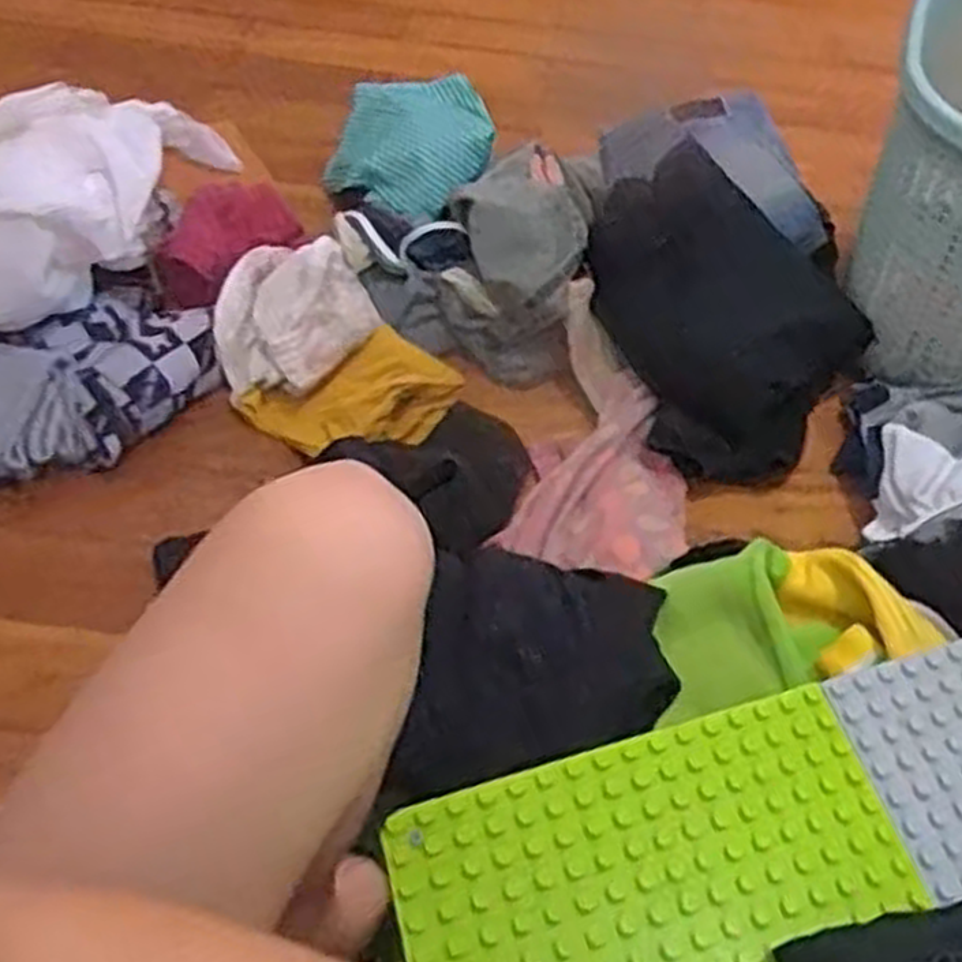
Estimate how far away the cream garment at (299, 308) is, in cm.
109.8
